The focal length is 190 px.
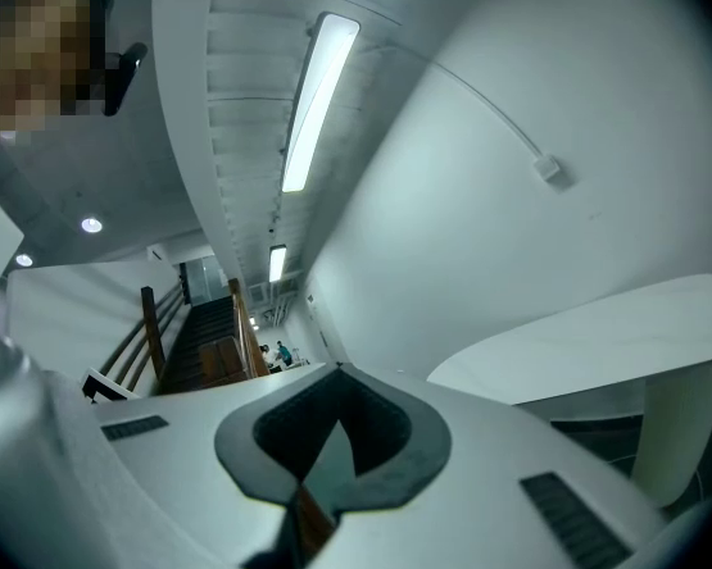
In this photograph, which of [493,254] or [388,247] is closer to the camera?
[493,254]

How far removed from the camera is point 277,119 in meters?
1.040

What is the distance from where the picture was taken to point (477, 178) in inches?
31.87

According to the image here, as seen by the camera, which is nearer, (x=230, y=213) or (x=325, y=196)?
(x=230, y=213)

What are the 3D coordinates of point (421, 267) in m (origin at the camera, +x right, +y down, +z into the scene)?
(0.459, -0.118, 1.317)

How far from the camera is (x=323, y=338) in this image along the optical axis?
359.0 cm

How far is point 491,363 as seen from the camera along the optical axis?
69.8cm

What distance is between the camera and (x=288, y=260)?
10.883ft

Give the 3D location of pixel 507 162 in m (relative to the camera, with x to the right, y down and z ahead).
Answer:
(0.703, -0.547, 0.659)

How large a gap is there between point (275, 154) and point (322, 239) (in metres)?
1.218

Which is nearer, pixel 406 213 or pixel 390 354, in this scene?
pixel 406 213

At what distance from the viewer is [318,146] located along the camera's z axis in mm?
1445

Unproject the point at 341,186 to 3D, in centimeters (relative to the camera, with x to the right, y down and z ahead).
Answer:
(-13.5, -96.6, 175.9)

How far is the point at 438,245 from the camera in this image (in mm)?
1155

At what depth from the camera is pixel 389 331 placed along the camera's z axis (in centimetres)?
186.0

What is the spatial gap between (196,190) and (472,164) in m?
1.731

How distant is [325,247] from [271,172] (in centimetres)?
115.2

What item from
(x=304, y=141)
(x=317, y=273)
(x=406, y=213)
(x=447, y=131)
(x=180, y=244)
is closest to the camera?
(x=447, y=131)

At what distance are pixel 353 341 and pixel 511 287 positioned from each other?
6.763 ft

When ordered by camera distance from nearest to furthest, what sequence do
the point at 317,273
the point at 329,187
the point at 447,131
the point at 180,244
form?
the point at 447,131
the point at 329,187
the point at 317,273
the point at 180,244

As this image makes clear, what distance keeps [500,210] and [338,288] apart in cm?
198.2

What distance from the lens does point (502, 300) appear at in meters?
0.912

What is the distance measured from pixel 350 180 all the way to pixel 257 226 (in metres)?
1.257
